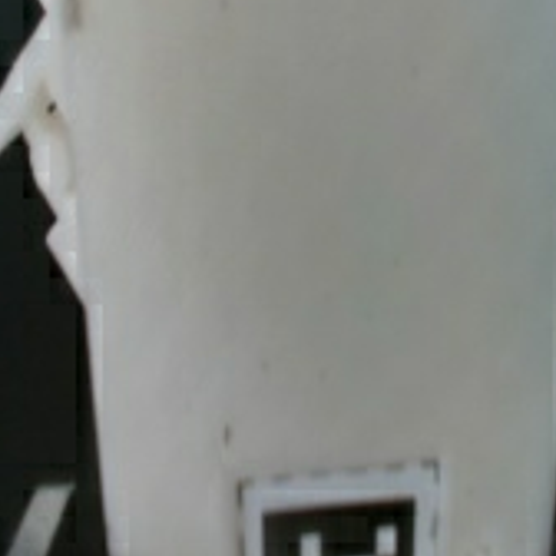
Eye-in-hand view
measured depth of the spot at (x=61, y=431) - 26.3 centimetres
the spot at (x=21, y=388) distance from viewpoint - 25.8 centimetres
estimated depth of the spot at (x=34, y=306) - 24.8 centimetres
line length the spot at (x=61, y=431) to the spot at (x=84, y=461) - 1.4 centimetres
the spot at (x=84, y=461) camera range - 26.6 centimetres
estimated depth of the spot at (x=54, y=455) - 26.6 centimetres
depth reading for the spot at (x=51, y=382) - 25.7 centimetres
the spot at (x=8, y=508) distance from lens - 27.2 centimetres
